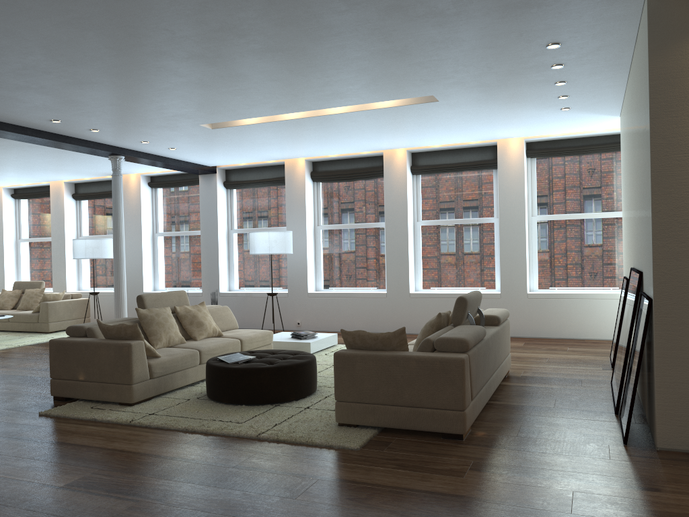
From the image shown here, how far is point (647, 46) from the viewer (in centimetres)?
392

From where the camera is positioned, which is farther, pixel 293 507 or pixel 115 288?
pixel 115 288

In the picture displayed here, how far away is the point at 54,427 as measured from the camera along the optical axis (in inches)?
188

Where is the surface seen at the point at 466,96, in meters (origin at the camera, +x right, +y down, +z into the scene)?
(1.32, -1.74, 6.43)

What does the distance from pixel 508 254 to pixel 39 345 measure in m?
7.48

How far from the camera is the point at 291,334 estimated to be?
827 centimetres

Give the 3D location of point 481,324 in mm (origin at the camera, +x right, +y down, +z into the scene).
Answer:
(1317, 637, 5738)

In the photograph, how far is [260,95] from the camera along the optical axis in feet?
20.3

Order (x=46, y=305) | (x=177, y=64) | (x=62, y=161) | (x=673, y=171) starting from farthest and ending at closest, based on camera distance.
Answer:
(x=46, y=305) → (x=62, y=161) → (x=177, y=64) → (x=673, y=171)

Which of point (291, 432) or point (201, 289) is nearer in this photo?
point (291, 432)

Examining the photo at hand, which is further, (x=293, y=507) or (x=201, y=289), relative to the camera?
(x=201, y=289)

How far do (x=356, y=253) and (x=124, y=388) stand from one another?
18.7 ft

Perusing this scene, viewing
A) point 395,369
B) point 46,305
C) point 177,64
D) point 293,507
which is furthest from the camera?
point 46,305

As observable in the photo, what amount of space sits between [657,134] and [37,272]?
1308cm

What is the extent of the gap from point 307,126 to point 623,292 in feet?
14.2

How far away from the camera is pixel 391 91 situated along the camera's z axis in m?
6.15

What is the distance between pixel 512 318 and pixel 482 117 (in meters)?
3.26

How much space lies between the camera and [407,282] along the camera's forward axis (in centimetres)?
974

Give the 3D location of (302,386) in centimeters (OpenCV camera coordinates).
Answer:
(-38, 116, 541)

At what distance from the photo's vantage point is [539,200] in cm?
928

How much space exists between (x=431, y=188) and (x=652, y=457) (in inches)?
261

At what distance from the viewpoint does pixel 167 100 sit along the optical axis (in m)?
6.30

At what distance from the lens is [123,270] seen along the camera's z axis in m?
9.03
